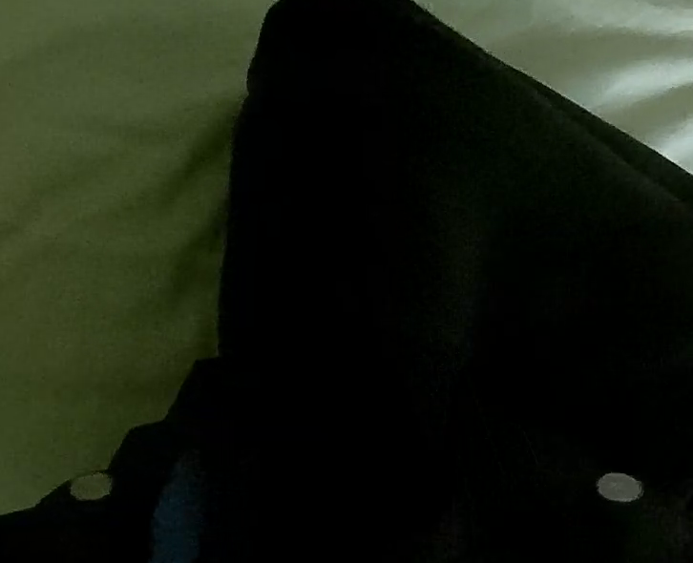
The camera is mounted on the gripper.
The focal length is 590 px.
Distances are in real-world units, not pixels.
(1) If I drew a straight line from the spot at pixel (542, 7) to the spot at pixel (498, 77), how long would it be? Answer in a sentence.
Solution: The straight-line distance between the spot at pixel (542, 7) and the spot at pixel (498, 77) is 11.3 cm.
(2) Of the spot at pixel (688, 71) and the spot at pixel (498, 77), which is a longer way from the camera? Answer in a sentence.
Solution: Given the spot at pixel (688, 71) and the spot at pixel (498, 77), the farther one from the lens is the spot at pixel (688, 71).
(3) Is the distance from the camera to the spot at pixel (217, 250) smaller than the distance from the camera to the spot at pixel (542, 7)? Write 1 for yes and 0 for no.
Solution: 1
(4) What depth would a depth sensor at the camera report for the spot at pixel (130, 168)? Answer in a sentence.
Solution: Relative to the camera, the spot at pixel (130, 168) sits at a depth of 14.8 cm.
